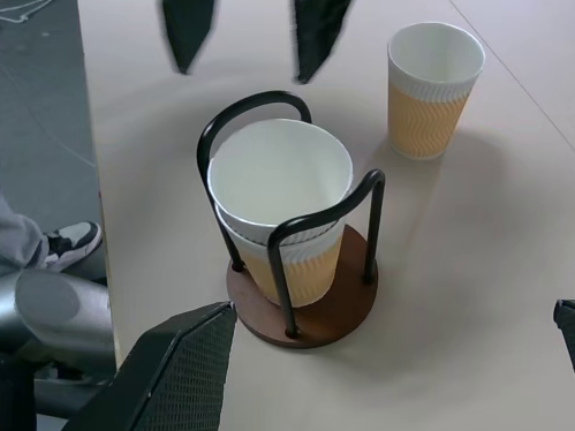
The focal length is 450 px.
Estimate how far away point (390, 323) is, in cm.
31.3
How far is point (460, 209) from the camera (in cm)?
36.8
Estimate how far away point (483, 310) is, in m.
0.322
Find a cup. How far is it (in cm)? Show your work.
Pixel: (437, 60)
Opposite edges: (436, 22), (436, 156)
Size in the image = 156 - 22 = 134 px
Physical size: about 10.4 cm
Depth = focal length * physical size / size in the image = 450 * 10.4 / 134 = 34.9 cm
